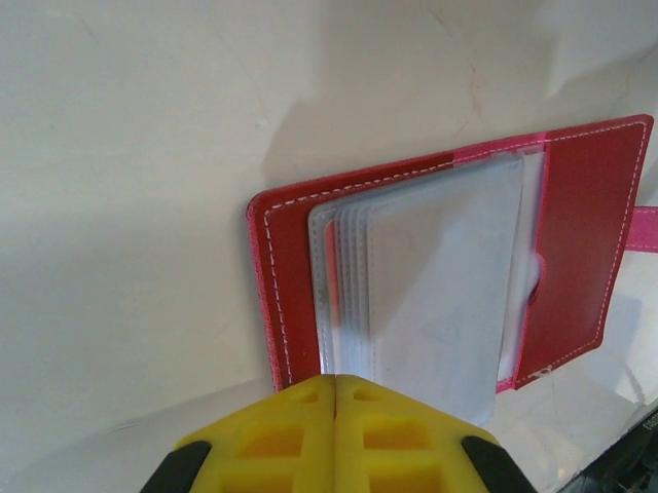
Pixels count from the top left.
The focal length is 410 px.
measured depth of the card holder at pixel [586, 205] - 0.147 m.
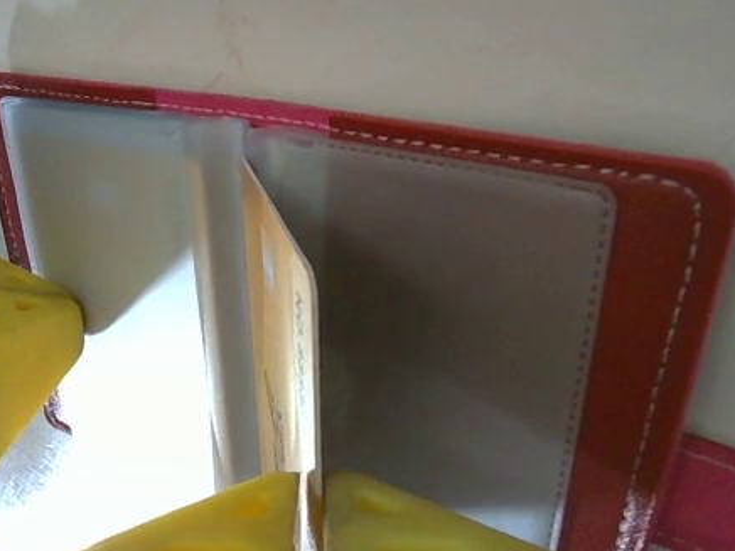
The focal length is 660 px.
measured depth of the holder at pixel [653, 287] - 0.090 m.
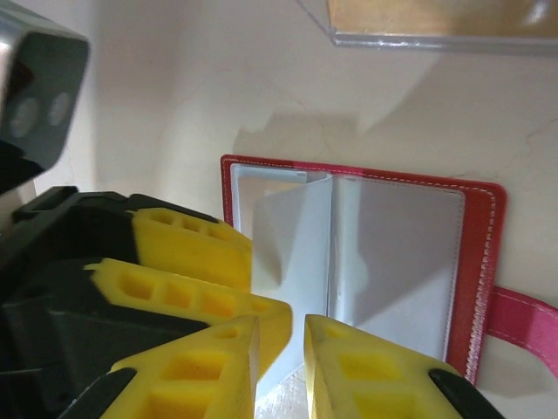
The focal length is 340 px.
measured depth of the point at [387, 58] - 0.140 m.
